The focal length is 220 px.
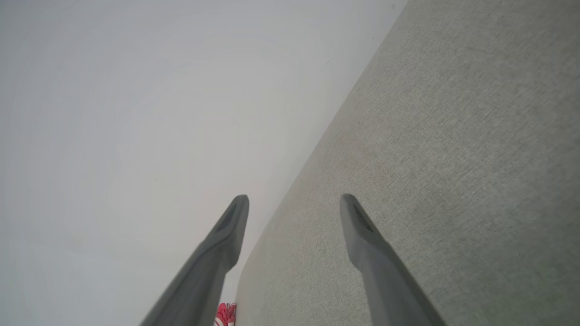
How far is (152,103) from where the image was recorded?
1.832 feet

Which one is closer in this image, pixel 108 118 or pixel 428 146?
pixel 428 146

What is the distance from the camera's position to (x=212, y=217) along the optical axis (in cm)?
78.1

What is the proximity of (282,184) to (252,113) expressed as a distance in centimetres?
25.3

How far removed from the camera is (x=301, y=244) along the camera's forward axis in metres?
0.33

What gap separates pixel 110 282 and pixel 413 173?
1.23m

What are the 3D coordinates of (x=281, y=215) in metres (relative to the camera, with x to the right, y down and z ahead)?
(-0.016, 0.112, 0.476)

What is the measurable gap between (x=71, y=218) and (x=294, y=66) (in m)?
0.91

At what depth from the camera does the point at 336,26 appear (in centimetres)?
48.0

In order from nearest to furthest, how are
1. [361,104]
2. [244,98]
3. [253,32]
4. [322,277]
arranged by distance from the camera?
[322,277], [361,104], [253,32], [244,98]

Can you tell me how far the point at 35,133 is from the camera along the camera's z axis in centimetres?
58.5

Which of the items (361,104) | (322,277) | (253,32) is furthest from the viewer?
(253,32)

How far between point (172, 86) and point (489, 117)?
0.59m

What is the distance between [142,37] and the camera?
47.2 centimetres

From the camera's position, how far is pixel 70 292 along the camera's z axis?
82.7 cm

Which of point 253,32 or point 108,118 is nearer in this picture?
point 253,32

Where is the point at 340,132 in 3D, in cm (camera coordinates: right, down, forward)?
(7.8, -4.5, 33.8)

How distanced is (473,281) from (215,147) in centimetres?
60.7

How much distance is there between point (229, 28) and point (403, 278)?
544 millimetres

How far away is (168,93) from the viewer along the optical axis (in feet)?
1.79

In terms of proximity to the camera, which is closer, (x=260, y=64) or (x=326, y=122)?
(x=260, y=64)

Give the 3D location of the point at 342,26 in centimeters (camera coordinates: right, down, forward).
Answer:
(11.7, -29.5, 48.0)

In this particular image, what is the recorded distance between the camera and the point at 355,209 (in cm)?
9.3
